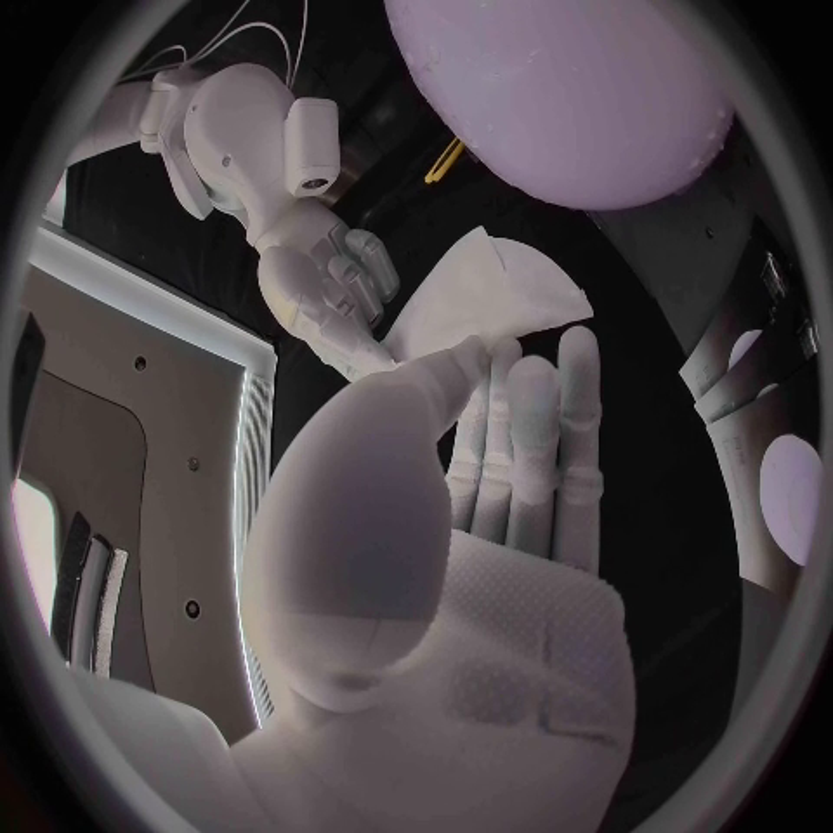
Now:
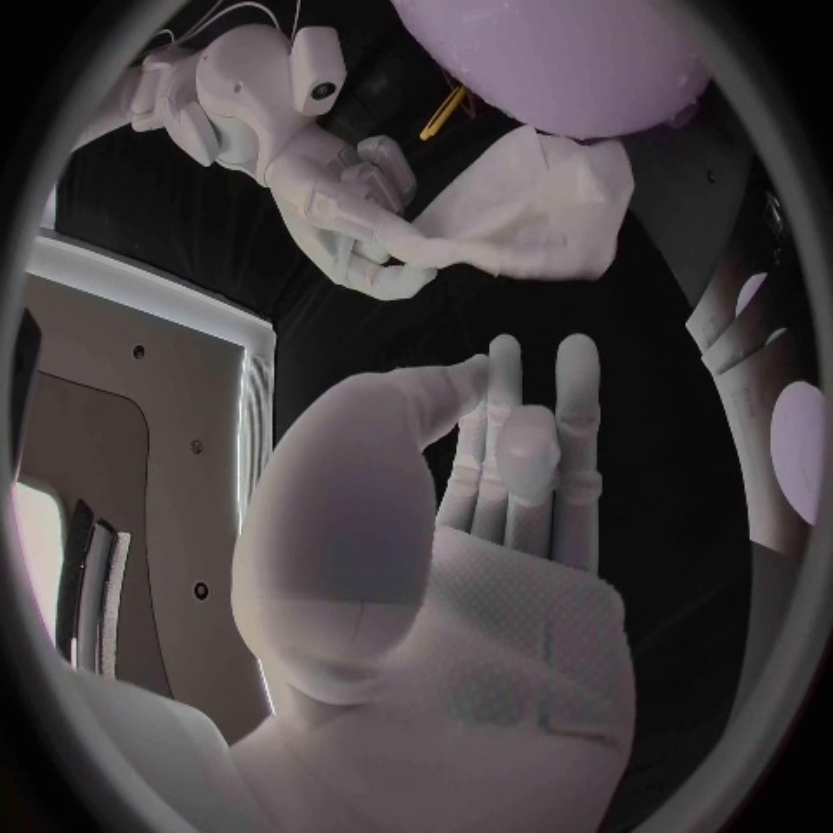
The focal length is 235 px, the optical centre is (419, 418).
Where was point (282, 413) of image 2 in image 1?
[280, 438]
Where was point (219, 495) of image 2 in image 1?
[215, 515]
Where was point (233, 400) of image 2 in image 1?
[232, 420]
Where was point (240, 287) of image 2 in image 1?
[242, 307]
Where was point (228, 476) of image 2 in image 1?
[224, 496]
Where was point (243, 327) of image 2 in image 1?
[245, 347]
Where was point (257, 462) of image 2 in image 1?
[255, 485]
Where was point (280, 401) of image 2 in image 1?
[278, 426]
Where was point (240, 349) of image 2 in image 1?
[241, 369]
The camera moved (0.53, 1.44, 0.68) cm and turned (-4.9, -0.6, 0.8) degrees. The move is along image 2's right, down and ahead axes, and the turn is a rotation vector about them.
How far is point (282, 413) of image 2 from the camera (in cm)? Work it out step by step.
In image 1: (280, 438)
Lens distortion: too large to triangulate
Estimated depth ~ 119.7 cm
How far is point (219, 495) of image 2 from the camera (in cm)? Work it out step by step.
In image 1: (215, 515)
Lens distortion: too large to triangulate
Estimated depth ~ 97.0 cm
